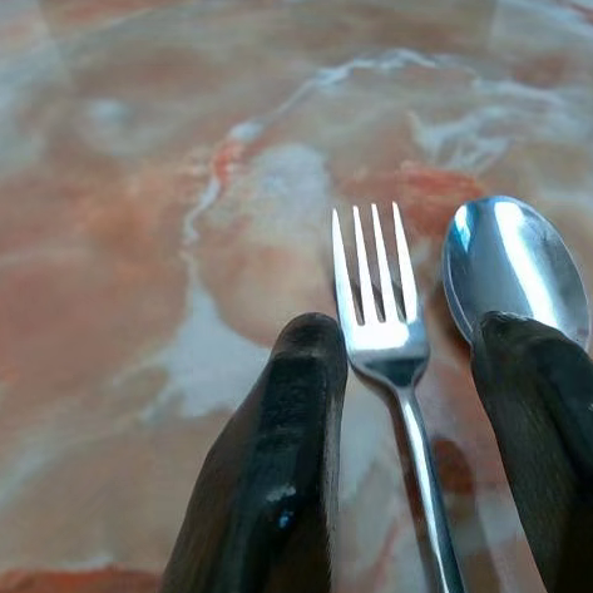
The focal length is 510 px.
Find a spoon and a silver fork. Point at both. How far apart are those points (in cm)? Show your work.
Spoon: at (508, 262), depth ≈ 14.1 cm
Silver fork: at (388, 350), depth ≈ 13.6 cm
Gap in the image plane ≈ 4.1 cm
Depth gap = 14.1 - 13.6 = 0.5 cm
Distance = sqrt(gap in the image plane^2 + depth gap^2) = sqrt(4.1^2 + 0.5^2) = 4.1 cm
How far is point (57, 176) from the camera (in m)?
0.186
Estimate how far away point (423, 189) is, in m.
0.186
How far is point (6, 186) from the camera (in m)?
0.182
